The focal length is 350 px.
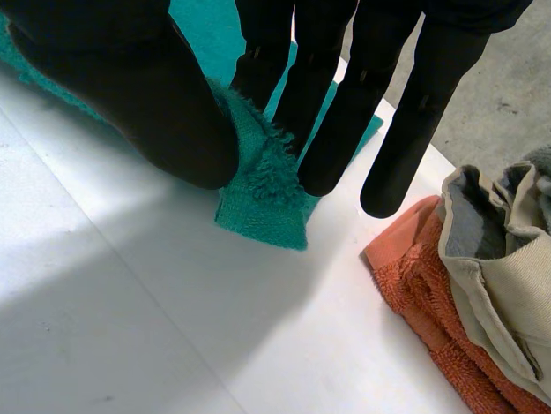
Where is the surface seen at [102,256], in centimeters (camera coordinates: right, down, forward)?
(-6.8, 2.0, 13.6)

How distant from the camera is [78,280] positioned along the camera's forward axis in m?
0.127

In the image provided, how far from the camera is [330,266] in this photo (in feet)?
0.683

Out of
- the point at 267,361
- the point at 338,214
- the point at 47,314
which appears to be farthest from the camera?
the point at 338,214

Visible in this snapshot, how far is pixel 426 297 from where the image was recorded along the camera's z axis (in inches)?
8.09

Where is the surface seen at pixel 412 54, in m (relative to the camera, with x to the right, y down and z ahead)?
(0.213, -0.238, 0.539)

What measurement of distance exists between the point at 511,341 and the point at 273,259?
0.111 meters

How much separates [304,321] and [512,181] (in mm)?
193

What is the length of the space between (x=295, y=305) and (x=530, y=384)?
4.39 inches

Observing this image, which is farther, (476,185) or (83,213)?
(476,185)

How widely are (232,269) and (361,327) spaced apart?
7.9cm

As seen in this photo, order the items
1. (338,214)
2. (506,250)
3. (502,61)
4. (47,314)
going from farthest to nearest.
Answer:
(502,61)
(338,214)
(506,250)
(47,314)

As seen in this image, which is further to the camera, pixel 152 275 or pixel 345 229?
pixel 345 229

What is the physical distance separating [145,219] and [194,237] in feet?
0.078

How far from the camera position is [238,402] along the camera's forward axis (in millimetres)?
132

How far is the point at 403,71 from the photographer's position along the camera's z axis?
55.4cm

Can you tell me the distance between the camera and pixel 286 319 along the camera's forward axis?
0.167 meters

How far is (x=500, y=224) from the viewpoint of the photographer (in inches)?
9.04

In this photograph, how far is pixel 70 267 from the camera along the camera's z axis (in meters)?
0.128

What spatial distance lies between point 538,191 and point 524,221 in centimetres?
3.3

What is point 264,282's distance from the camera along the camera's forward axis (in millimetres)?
173

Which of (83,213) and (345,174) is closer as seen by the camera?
(83,213)

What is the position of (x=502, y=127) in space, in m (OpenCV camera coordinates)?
(0.339, -0.118, 0.515)
